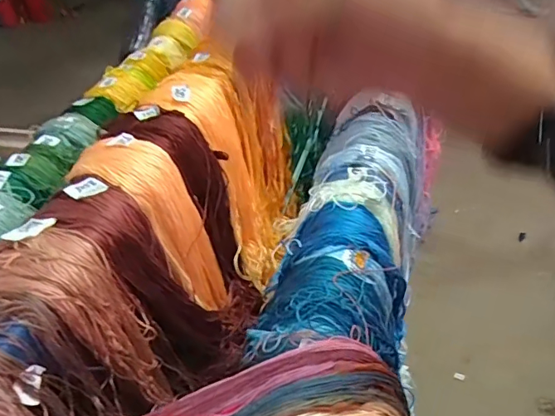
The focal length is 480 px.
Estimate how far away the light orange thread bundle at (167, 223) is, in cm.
43.2
